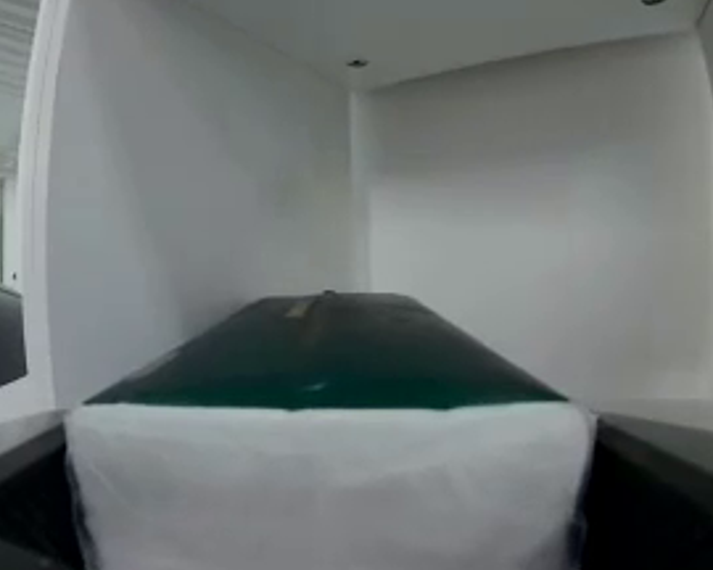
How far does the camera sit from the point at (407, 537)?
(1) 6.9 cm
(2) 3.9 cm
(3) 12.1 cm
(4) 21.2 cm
(1) 6.9 cm
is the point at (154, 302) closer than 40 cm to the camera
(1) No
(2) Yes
(2) Yes
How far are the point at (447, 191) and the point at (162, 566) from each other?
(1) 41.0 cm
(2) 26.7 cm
(2) 26.7 cm
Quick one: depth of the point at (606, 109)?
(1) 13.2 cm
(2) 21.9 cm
(2) 21.9 cm
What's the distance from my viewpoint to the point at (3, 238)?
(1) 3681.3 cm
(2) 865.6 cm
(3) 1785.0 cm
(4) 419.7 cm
(4) 419.7 cm
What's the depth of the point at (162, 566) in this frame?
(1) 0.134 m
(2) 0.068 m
(2) 0.068 m
